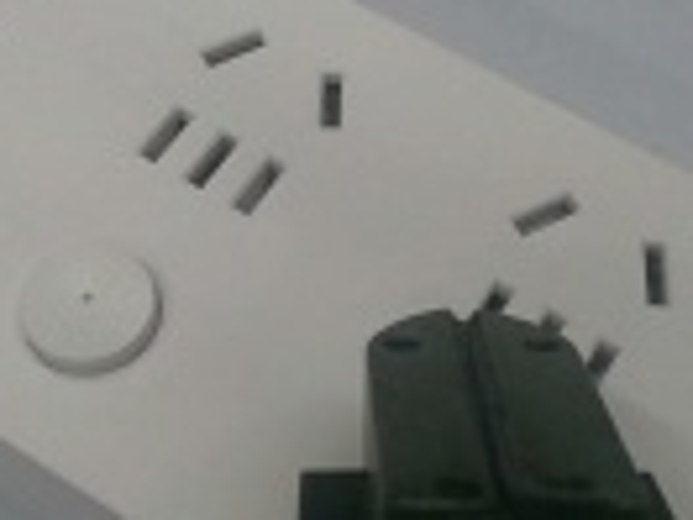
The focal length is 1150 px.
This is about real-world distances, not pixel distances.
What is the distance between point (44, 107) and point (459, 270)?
0.164ft

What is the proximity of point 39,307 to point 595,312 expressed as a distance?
57 mm

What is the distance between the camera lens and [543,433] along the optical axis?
0.261ft

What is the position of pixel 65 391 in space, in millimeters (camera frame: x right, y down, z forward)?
(-28, 13, 114)

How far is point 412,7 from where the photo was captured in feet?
0.588

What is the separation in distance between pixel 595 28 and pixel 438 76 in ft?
0.181

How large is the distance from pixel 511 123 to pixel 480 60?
47 millimetres

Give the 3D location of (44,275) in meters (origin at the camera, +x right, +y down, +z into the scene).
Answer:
(-0.031, 0.002, 0.118)

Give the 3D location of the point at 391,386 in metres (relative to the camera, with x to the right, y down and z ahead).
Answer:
(0.003, 0.010, 0.085)

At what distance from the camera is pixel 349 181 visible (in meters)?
0.126

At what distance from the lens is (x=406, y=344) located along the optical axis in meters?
0.091

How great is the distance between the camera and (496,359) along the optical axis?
8.9 cm

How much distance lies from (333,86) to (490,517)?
0.235 ft

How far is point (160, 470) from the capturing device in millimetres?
110

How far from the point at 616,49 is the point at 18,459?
110 millimetres

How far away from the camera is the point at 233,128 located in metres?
0.129

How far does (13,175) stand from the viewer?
12.5cm

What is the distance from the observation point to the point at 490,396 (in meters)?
0.084
